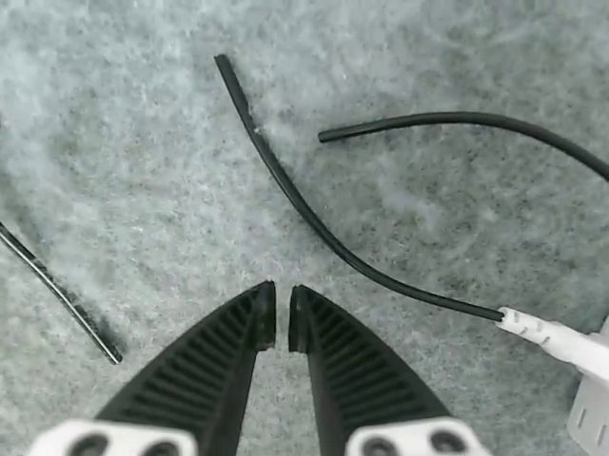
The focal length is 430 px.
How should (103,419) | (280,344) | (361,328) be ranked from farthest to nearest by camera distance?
(280,344), (361,328), (103,419)

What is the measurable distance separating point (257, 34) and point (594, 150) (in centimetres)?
11.3

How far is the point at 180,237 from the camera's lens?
147mm

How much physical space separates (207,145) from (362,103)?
0.051 m

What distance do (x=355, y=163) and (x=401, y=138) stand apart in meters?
0.017

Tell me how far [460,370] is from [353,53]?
116 mm

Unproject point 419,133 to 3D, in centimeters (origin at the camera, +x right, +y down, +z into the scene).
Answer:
(3.8, -2.9, 13.8)

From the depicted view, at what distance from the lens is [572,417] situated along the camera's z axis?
5.99 inches

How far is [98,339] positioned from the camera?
0.504 feet

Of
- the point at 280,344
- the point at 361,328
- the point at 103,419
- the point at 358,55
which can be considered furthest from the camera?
the point at 280,344

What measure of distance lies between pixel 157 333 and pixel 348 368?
0.087 m

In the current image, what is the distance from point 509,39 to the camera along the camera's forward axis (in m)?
0.132

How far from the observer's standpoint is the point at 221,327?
10.7 cm

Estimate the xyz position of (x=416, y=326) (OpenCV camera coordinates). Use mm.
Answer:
(41, 37, 154)

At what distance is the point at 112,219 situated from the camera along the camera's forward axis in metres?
0.146

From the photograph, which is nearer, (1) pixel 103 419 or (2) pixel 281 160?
(1) pixel 103 419

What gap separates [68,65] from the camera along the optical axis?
13.4cm

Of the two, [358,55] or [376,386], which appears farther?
[358,55]

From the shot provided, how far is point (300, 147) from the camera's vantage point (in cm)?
14.0

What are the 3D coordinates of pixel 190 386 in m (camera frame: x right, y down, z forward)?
(-0.022, 0.033, 0.088)

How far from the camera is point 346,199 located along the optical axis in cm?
14.4

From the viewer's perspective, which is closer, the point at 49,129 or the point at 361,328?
the point at 361,328

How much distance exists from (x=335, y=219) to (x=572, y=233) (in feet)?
0.261
